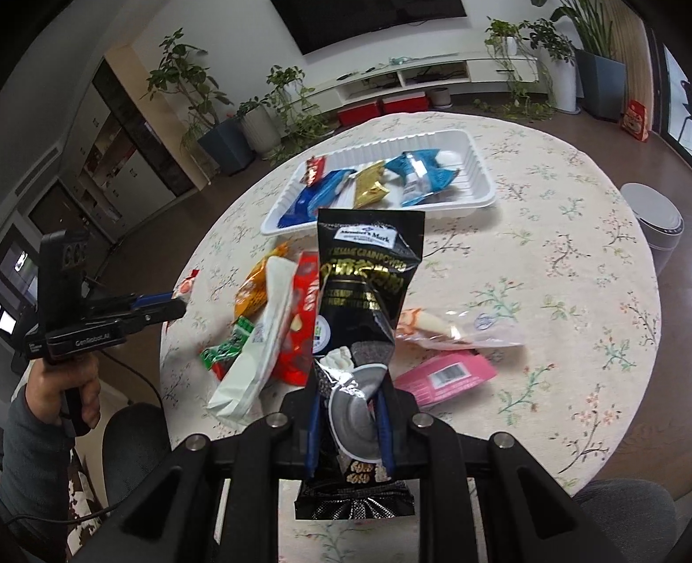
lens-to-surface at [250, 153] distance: 227.3 centimeters
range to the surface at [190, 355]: 28.8 centimeters
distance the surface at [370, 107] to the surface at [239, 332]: 211.2 centimeters
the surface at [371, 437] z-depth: 8.7 centimeters
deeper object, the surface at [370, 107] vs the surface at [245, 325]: the surface at [370, 107]
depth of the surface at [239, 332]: 23.5 centimeters
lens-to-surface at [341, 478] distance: 8.4 centimeters
